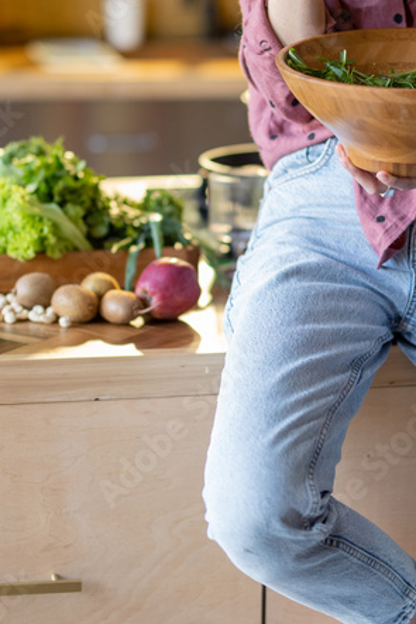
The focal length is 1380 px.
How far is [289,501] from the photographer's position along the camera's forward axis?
137 cm

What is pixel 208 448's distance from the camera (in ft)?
5.09

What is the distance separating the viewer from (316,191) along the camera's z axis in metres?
1.54

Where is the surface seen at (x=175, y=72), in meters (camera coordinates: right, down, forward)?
(-0.09, -0.63, 3.63)

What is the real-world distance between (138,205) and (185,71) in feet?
6.19

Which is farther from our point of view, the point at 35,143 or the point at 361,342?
the point at 35,143

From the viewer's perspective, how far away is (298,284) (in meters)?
1.46

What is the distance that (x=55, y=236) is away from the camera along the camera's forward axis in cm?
170

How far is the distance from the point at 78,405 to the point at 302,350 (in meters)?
0.28

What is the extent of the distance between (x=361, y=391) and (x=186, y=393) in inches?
7.9

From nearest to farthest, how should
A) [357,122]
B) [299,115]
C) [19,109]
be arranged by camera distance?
[357,122], [299,115], [19,109]

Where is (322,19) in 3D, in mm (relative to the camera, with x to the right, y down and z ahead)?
(127, -325, 1523)

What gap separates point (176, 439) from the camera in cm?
156

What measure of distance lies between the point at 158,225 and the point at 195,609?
1.56ft

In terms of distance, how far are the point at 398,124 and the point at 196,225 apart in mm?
692

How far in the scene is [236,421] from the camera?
1381mm

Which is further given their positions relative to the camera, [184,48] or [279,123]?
[184,48]

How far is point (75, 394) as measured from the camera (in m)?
1.53

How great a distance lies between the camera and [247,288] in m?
1.49

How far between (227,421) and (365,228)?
265mm

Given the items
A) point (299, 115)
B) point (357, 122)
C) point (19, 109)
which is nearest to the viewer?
point (357, 122)

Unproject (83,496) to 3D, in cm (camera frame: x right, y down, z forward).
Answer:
(-14, 20, 156)
